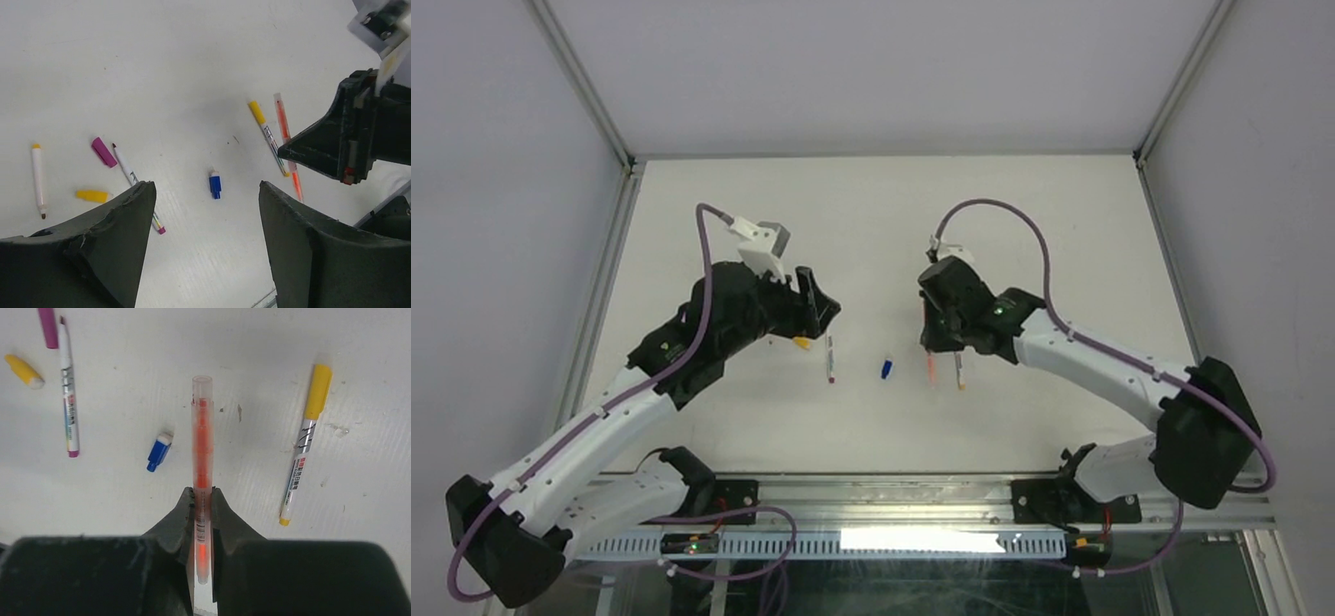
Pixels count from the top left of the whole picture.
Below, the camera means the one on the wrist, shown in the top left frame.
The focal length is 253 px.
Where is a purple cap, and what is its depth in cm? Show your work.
Position in the image: (103, 152)
Edges: (93, 139), (113, 167)
Span in pixels = sqrt((113 - 93)**2 + (167 - 139)**2) = 34 px
Actual span ~ 4.4 cm
Depth = focal length * actual span / span in pixels = 253 * 4.4 / 34 = 32.7 cm
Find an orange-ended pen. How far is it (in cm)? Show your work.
Position in the image: (38, 180)
Edges: (35, 143), (42, 217)
Span in pixels = sqrt((42 - 35)**2 + (217 - 143)**2) = 74 px
Actual span ~ 8.8 cm
Depth = focal length * actual span / span in pixels = 253 * 8.8 / 74 = 30.1 cm
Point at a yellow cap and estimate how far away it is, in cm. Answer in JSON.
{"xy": [93, 196], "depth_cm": 30.4}
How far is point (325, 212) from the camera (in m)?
0.449
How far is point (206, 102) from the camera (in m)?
0.401
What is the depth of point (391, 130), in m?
0.210
